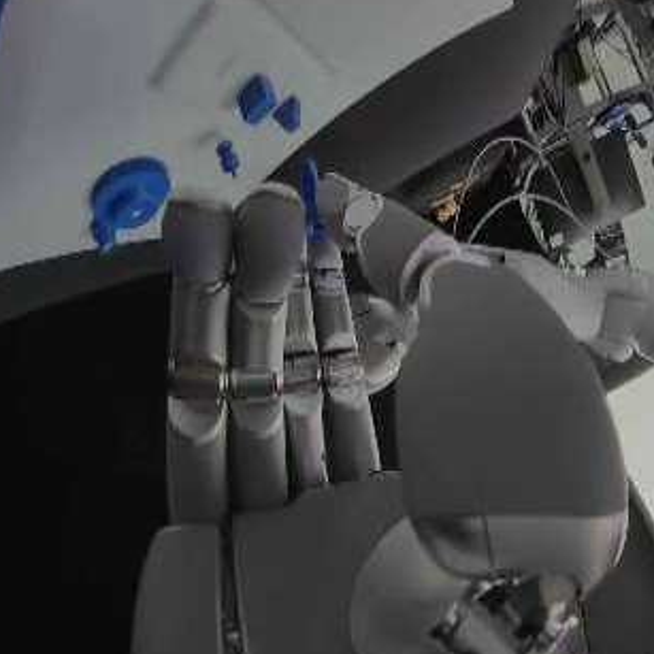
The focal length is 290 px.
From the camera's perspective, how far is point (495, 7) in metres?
0.150

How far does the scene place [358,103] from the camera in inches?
9.76

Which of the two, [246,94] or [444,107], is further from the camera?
[444,107]

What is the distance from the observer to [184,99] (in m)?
0.143

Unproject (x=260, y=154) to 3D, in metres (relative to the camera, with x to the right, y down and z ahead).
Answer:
(-0.067, -0.131, 0.254)

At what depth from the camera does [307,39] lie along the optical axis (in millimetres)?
142

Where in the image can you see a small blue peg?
[309, 197]

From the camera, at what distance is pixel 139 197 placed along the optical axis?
0.577 ft

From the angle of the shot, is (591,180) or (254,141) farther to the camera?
(591,180)

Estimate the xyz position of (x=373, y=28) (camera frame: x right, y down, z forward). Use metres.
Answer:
(0.025, -0.161, 0.150)

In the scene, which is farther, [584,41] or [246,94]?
[584,41]

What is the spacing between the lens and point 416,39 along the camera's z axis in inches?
6.88

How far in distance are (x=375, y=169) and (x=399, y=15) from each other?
330 mm

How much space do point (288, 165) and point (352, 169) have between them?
0.481ft

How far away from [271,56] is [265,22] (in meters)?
0.025

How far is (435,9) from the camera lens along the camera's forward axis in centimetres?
14.5

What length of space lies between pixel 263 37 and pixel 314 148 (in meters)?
0.178

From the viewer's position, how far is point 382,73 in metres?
0.209
